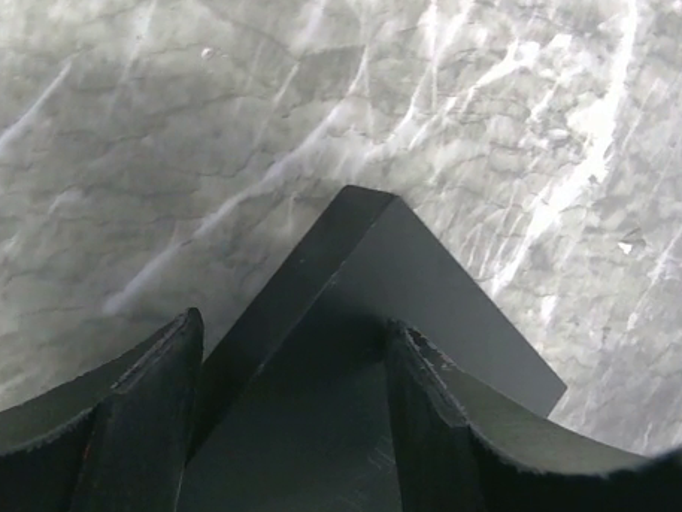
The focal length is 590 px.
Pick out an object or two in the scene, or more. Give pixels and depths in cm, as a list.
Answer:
- marbled desk (63, 123): 12.7 cm
- switch (393, 273): 14.9 cm

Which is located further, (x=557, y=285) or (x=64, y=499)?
(x=557, y=285)

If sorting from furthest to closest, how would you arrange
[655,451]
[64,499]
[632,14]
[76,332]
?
[655,451] → [632,14] → [76,332] → [64,499]

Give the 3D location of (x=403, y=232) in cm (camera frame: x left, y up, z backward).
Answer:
(-1.6, 0.6, -14.9)

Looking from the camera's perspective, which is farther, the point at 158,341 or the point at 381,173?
the point at 381,173

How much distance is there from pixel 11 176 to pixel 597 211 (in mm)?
195

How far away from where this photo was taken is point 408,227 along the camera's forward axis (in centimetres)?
14.9

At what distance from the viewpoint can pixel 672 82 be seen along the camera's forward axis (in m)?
0.229

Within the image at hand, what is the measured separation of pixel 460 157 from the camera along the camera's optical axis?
0.185 m

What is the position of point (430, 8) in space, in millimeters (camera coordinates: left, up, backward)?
(-25, 71, -168)

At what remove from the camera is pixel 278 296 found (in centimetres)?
15.1

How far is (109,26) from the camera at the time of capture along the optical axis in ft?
0.418

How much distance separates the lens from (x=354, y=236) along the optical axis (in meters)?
0.145

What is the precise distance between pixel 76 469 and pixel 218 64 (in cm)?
10.1

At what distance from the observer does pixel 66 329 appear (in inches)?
5.35

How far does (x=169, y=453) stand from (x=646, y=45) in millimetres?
213

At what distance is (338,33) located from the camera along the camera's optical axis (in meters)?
0.155

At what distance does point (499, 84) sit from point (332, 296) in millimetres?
94
